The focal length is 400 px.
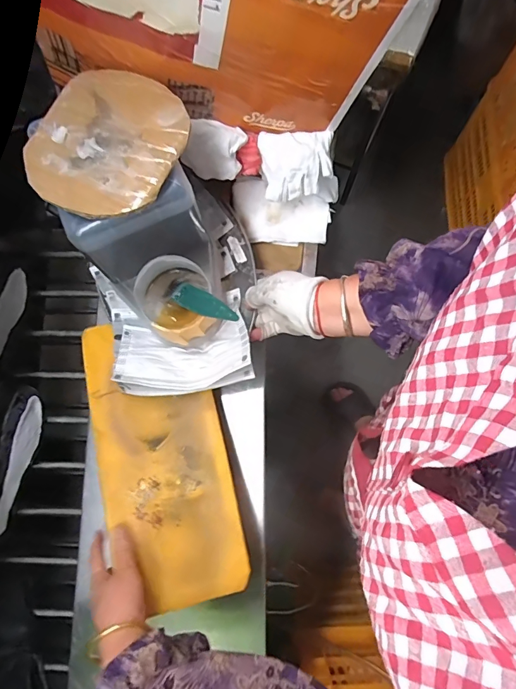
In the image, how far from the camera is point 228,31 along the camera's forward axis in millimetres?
350

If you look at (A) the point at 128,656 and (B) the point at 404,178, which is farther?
(B) the point at 404,178

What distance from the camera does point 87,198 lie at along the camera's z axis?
1.224 feet

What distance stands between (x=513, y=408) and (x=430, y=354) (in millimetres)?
69

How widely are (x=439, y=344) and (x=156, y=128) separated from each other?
329 mm

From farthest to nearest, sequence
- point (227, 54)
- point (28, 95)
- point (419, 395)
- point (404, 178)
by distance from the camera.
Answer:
1. point (404, 178)
2. point (28, 95)
3. point (227, 54)
4. point (419, 395)

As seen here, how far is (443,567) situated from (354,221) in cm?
146.0

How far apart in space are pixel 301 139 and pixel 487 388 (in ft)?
1.248

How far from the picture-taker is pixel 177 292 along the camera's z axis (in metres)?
0.497

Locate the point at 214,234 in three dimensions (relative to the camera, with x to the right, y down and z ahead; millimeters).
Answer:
(-59, -148, 544)

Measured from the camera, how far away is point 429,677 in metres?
0.187

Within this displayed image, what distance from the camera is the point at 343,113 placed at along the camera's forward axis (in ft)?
1.485

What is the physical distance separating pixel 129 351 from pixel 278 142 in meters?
0.306

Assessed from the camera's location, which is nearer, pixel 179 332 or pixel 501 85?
pixel 179 332

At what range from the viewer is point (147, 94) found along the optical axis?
39.7 cm

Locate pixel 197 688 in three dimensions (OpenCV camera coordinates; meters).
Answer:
(-0.046, 0.261, 0.305)

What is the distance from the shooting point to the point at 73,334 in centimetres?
61.2

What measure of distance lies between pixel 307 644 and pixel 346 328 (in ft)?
2.257

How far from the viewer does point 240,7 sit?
327 mm

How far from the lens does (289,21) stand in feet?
1.110

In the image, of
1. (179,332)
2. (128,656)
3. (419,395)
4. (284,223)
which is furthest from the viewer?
(284,223)

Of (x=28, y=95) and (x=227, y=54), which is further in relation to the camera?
(x=28, y=95)

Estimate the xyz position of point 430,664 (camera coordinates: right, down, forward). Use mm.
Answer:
(81, 151, 190)
